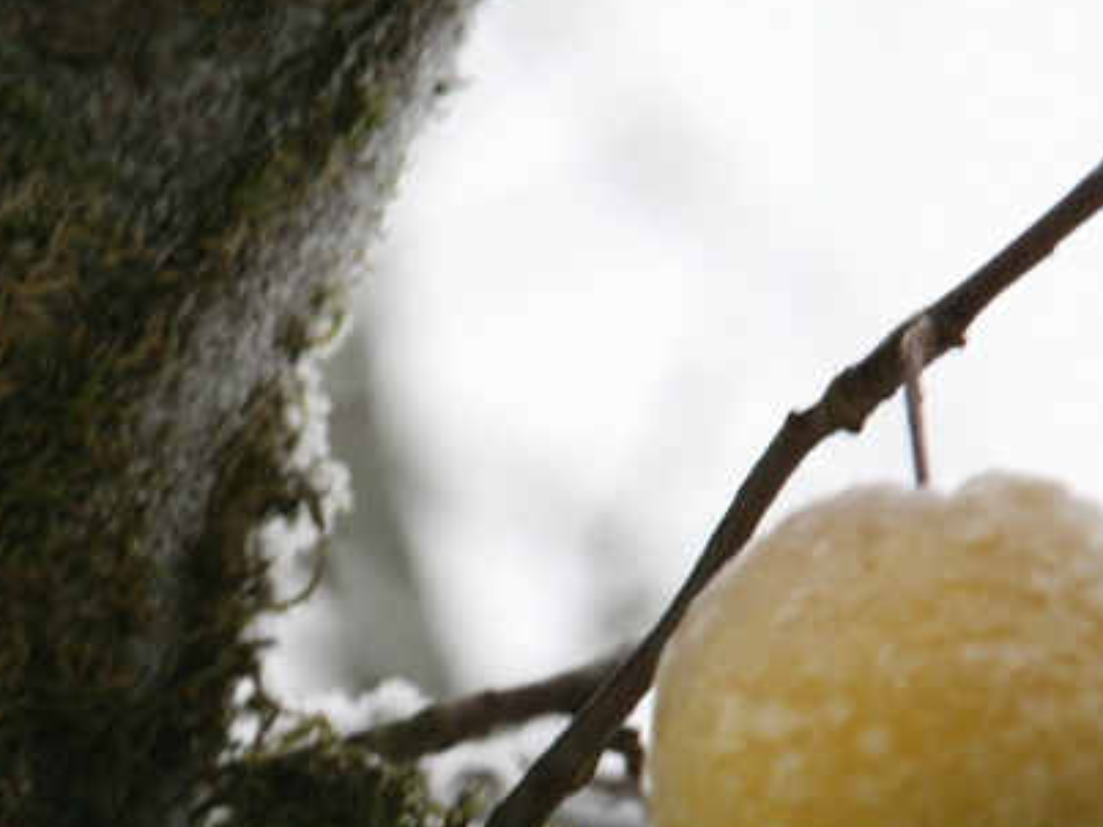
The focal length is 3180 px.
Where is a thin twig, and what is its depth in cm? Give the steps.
Location: (485, 713)
Endpoints: (354, 743), (622, 658)
Apparent span = √((622 − 354)² + (743 − 658)²) = 281 px
True span ≈ 3.7 cm
Distance from the camera = focal length × true span ÷ apparent span = 3180 × 3.7 ÷ 281 = 41.9 cm
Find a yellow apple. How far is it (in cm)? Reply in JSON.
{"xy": [942, 770], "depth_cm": 34.1}
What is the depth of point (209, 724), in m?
0.41
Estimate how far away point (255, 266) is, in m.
0.39
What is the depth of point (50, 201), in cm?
37.5
